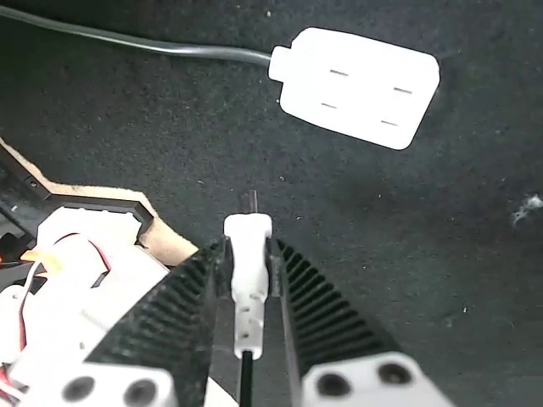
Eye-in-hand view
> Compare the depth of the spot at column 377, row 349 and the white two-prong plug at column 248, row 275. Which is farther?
white two-prong plug at column 248, row 275
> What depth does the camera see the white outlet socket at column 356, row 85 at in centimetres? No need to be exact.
14
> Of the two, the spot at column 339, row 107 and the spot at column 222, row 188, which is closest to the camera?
spot at column 339, row 107
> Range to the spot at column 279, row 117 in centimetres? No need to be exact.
16
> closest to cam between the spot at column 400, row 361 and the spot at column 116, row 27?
spot at column 400, row 361
